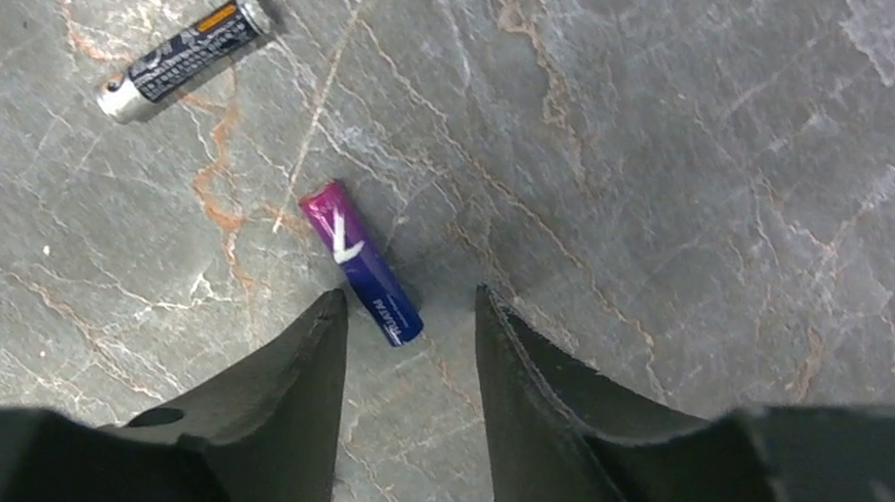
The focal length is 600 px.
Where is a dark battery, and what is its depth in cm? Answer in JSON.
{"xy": [189, 56], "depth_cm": 12.7}
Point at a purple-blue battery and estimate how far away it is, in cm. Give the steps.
Location: (361, 264)
Endpoints: (319, 190), (412, 339)
Span in the image = √((412 - 319)² + (339 - 190)²) = 176 px
True span ≈ 4.3 cm
Depth = focal length × true span / span in the image = 600 × 4.3 / 176 = 14.7 cm
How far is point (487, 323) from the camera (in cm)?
12.0
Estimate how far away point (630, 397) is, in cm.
8.0
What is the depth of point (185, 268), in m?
0.151
